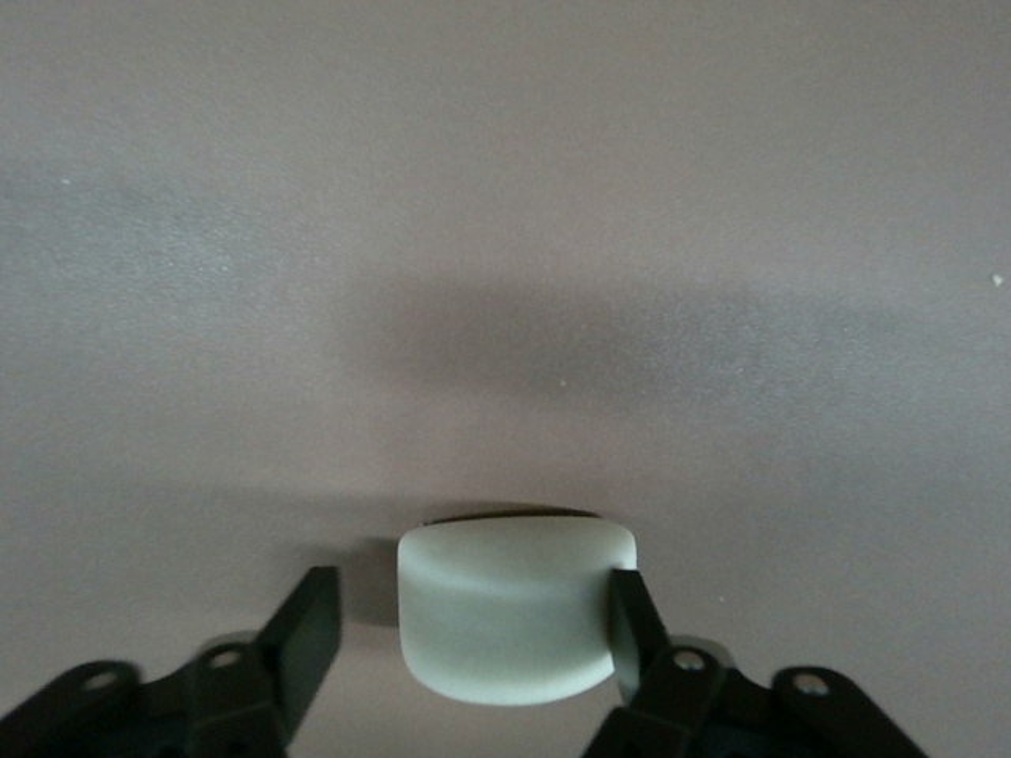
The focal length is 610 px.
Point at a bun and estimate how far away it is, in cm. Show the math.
Position in the image: (509, 610)
Edge pixels: (516, 515), (516, 706)
Size in the image = 706 − 515 = 191 px
Actual size ≈ 4.6 cm
Distance from the camera = focal length × actual size ÷ size in the image = 610 × 4.6 ÷ 191 = 14.7 cm
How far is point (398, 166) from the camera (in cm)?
15.7
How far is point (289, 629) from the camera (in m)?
0.125
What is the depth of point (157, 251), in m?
0.153
